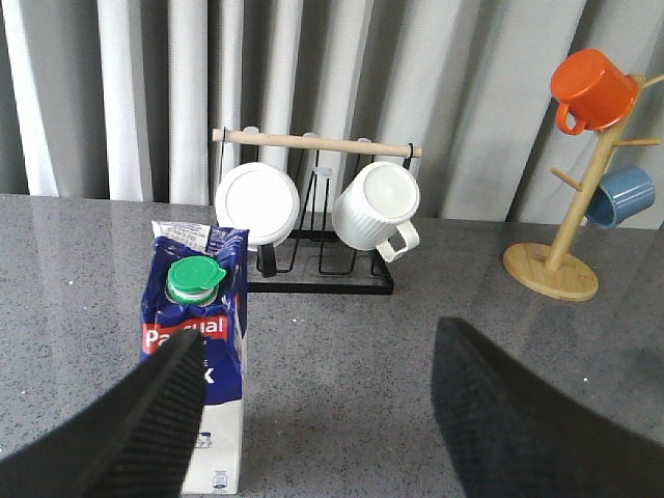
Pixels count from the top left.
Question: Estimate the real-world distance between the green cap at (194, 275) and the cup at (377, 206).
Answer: 28.4 cm.

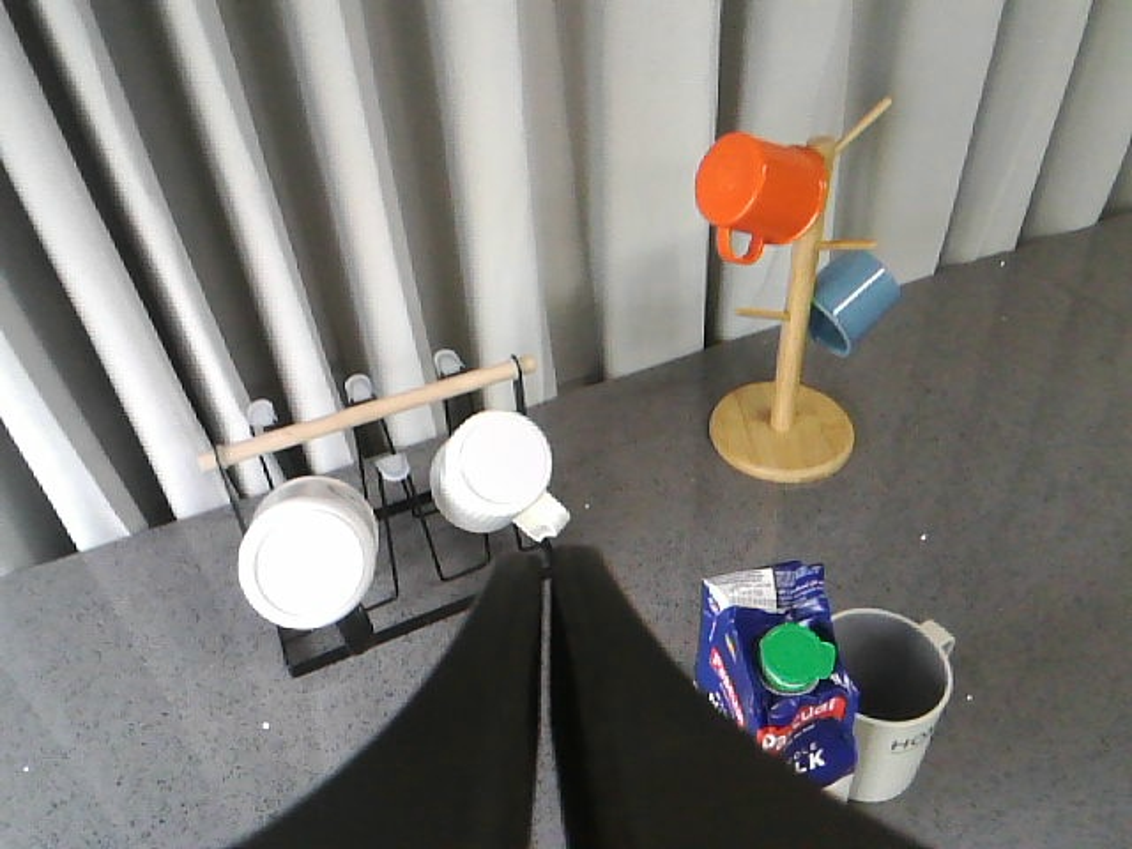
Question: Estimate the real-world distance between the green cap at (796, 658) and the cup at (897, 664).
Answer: 17.3 cm.

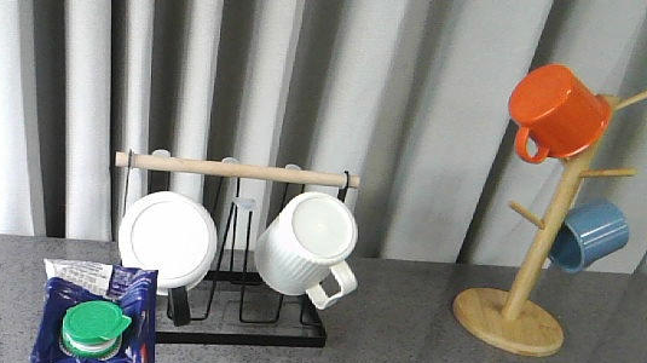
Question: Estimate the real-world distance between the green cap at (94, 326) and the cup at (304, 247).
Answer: 27.9 cm.

